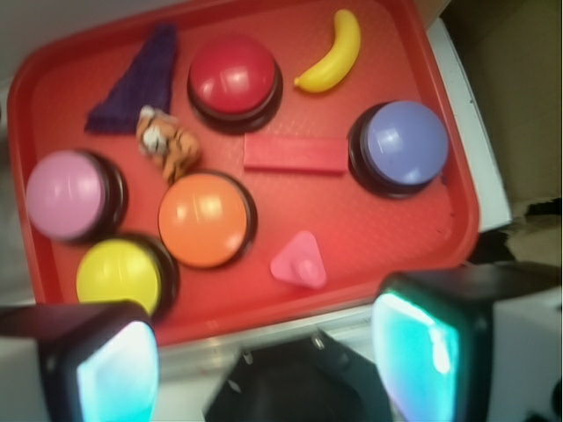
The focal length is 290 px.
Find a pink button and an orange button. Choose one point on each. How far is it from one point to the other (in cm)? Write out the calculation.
Pink button: at (65, 193), depth ~ 23.8 cm
Orange button: at (204, 214), depth ~ 23.5 cm
Gap across the image ~ 12.2 cm
Depth gap = 23.8 - 23.5 = 0.3 cm
Straight-line distance = sqrt(gap across the image**2 + depth gap**2) = sqrt(12.2**2 + 0.3**2) = 12.2 cm
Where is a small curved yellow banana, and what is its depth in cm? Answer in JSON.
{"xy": [319, 78], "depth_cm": 25.6}
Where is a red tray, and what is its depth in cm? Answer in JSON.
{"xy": [370, 236], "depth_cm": 26.5}
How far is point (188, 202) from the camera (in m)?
0.236
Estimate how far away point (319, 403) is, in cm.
22.9
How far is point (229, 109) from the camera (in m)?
0.245
